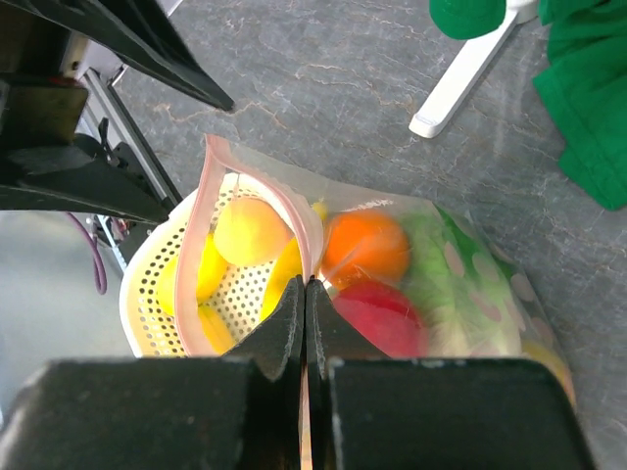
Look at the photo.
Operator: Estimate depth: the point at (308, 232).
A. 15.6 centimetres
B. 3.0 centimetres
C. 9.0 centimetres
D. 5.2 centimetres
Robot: A. 15.6 centimetres
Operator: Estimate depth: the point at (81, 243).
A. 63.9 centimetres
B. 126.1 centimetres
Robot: A. 63.9 centimetres
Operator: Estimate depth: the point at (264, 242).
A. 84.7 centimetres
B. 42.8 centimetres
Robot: B. 42.8 centimetres
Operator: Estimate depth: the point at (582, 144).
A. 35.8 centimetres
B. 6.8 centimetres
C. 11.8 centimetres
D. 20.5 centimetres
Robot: A. 35.8 centimetres
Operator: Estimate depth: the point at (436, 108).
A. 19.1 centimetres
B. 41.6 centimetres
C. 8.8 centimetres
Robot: B. 41.6 centimetres
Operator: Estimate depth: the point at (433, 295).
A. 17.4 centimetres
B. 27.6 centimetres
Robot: B. 27.6 centimetres
